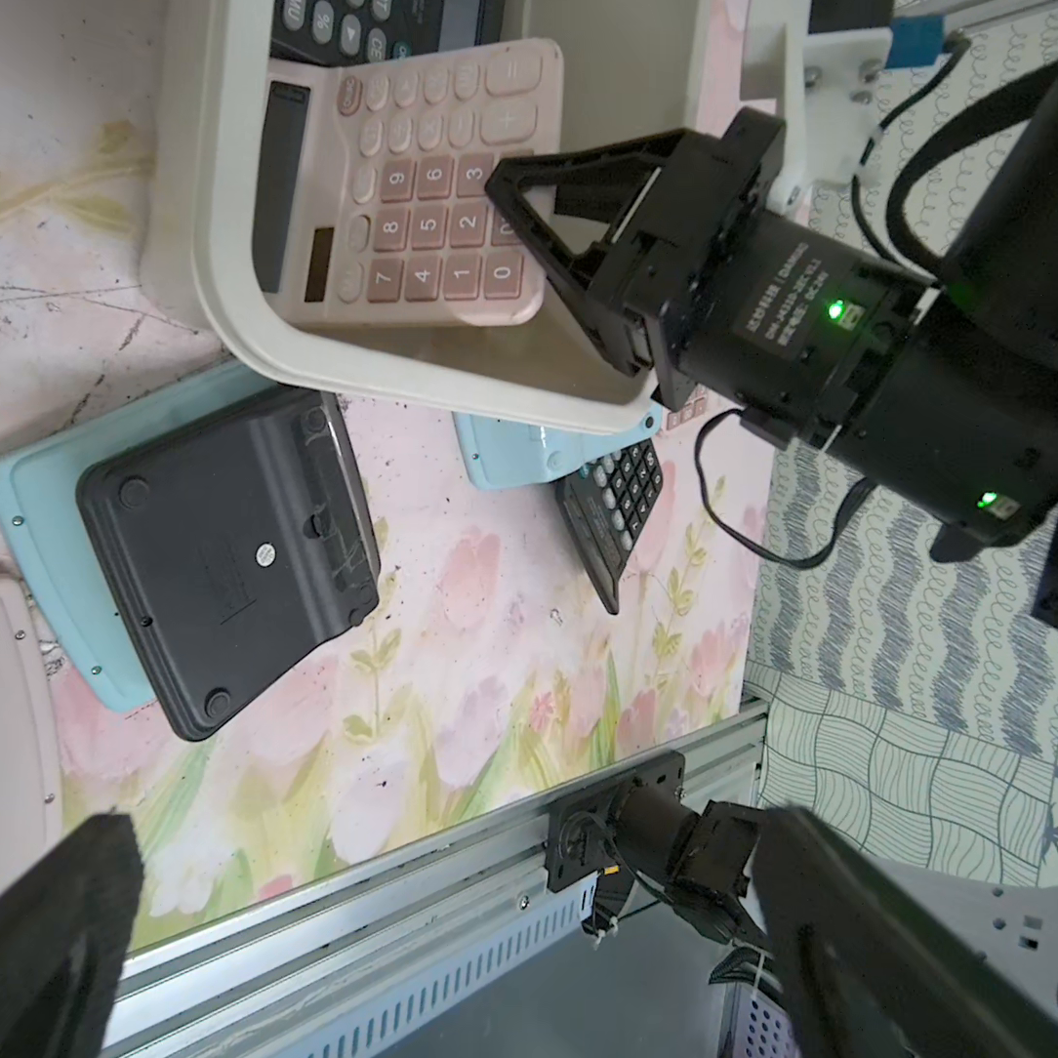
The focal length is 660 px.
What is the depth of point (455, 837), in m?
0.466
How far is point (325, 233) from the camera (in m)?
0.306
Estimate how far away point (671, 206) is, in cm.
20.0
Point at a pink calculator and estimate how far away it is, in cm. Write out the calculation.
Location: (385, 241)
Opposite edges: (407, 59), (407, 326)
Size in the image = 326 - 59 = 267 px
True size: about 11.2 cm
Distance from the camera = focal length * true size / size in the image = 660 * 11.2 / 267 = 27.7 cm
